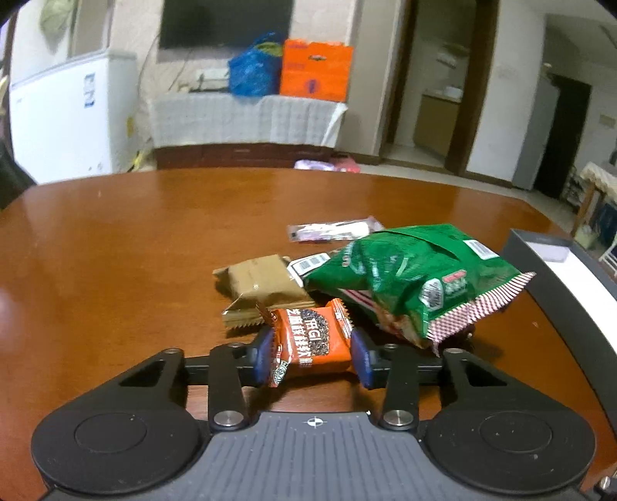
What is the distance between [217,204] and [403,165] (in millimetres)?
2535

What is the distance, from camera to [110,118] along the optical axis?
1207 mm

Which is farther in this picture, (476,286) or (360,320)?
(360,320)

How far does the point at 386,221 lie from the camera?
35.8 centimetres

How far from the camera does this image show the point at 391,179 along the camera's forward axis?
49.8 centimetres

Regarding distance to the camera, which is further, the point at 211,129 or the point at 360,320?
the point at 211,129

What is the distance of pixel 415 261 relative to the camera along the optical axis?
0.157m

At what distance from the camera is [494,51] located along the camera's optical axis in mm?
1781

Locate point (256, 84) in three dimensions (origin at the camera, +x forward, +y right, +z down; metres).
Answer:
(1.460, -0.345, -1.057)

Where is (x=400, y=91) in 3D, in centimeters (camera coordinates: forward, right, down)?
(307.8, 108.9, -216.1)

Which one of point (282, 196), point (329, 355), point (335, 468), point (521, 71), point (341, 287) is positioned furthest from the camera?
point (521, 71)

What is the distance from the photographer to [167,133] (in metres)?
1.523

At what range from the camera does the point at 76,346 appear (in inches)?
5.66

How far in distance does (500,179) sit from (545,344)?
3.297 meters

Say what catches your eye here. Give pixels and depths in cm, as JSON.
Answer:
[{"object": "orange snack packet", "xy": [310, 341], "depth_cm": 13.8}, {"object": "table", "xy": [116, 250], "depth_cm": 23.6}, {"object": "grey box", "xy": [559, 308], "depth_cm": 21.6}]

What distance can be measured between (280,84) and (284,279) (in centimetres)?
174.5

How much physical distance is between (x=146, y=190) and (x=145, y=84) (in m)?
2.022

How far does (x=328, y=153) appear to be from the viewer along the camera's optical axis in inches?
72.32
